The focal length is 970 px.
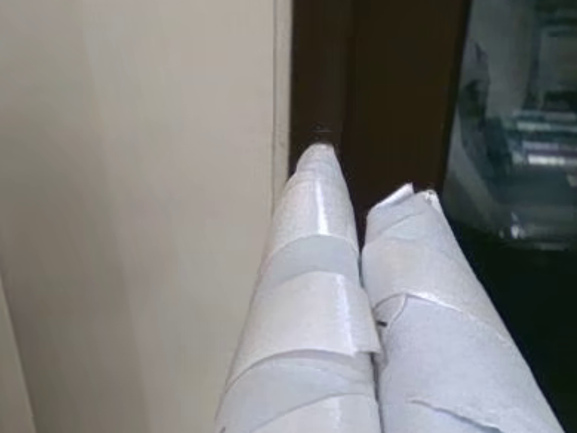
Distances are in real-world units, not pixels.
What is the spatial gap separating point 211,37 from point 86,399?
12.49 inches

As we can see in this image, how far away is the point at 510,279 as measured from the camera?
754mm

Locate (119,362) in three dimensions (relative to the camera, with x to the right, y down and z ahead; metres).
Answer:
(-0.120, 0.105, 0.679)

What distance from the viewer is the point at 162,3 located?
50.8 cm

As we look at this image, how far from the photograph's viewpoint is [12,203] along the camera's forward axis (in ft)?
1.97

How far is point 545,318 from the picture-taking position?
2.551ft

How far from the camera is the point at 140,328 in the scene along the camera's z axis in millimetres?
658

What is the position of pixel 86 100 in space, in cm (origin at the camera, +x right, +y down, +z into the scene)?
(-11.3, -6.4, 54.9)

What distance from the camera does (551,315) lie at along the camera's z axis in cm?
77.6

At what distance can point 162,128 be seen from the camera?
556mm

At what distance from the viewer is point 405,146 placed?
65.1cm

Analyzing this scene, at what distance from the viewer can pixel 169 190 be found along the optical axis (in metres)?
0.58

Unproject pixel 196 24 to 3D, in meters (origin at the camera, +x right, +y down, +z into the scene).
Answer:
(-0.048, -0.098, 0.513)
